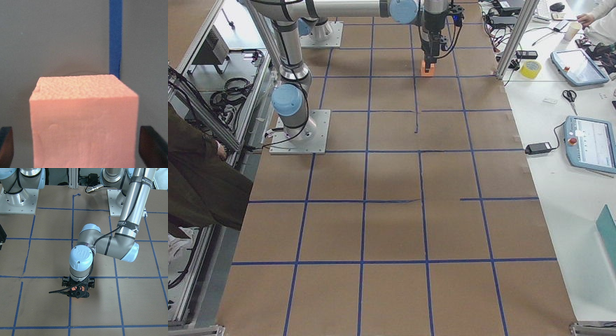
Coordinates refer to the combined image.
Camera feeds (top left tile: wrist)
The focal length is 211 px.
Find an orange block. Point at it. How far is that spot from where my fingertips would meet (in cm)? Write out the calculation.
Where the fingertips would meet: pixel (75, 132), depth ≈ 15.9 cm
Orange block: pixel (84, 131), depth ≈ 11.8 cm
Ahead = object depth - fingertip depth = 11.8 - 15.9 = -4.1 cm
Right of the fingertips ≈ 0.2 cm
Down from the fingertips ≈ -1.0 cm
Straight-line distance = √(ahead² + right² + down²) = √((-4.1)² + 0.2² + (-1.0)²) = 4.2 cm
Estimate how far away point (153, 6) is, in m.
0.164
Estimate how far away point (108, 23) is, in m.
0.167
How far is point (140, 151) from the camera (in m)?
0.143
